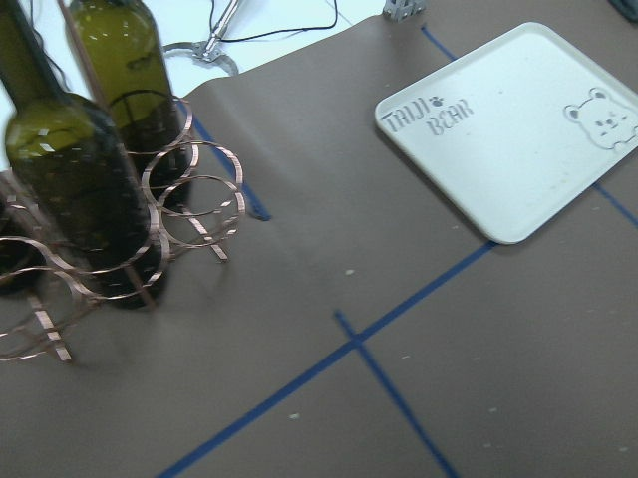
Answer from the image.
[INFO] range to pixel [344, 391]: 0.468 metres
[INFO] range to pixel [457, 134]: 0.642 metres
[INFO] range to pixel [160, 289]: 0.501 metres
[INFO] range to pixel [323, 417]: 0.456 metres
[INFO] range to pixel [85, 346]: 0.466 metres
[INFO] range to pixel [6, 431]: 0.425 metres
